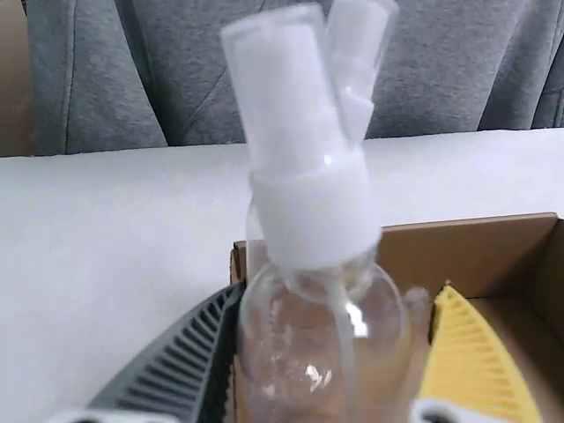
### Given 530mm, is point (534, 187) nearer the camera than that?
Yep

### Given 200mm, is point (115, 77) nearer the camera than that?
Nope

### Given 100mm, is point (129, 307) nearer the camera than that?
Nope

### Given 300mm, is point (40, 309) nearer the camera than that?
Yep

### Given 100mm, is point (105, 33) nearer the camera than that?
Nope

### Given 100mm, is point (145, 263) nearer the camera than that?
Nope

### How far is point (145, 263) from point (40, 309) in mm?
Approx. 55mm

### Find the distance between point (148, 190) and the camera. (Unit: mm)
Approx. 279mm

